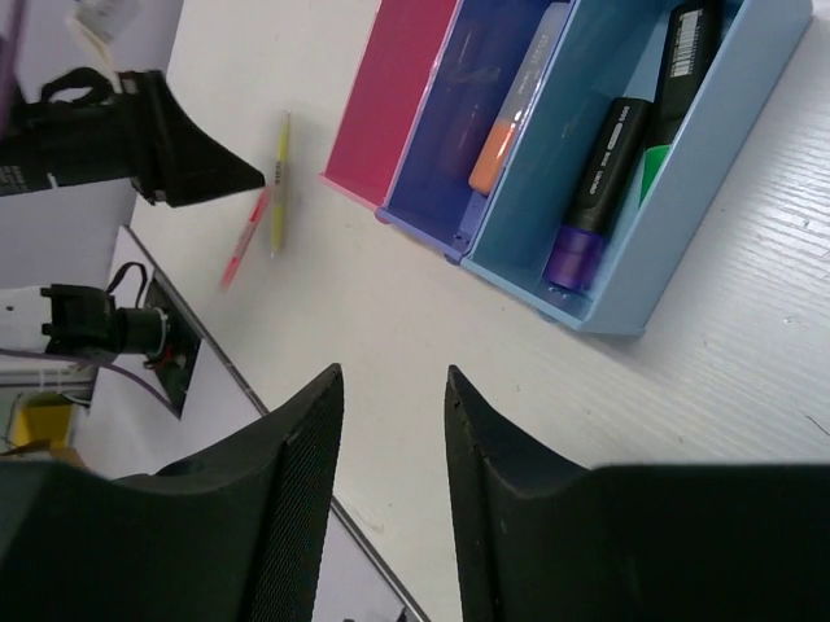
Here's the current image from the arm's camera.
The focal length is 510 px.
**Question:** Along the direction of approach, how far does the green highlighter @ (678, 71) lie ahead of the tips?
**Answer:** 16.8 cm.

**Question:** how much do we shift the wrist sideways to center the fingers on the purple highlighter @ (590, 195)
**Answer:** 10.1 cm right.

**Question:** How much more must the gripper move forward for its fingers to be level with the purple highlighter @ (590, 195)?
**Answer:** 14.7 cm.

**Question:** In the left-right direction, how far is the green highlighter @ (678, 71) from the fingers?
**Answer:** 13.4 cm right.

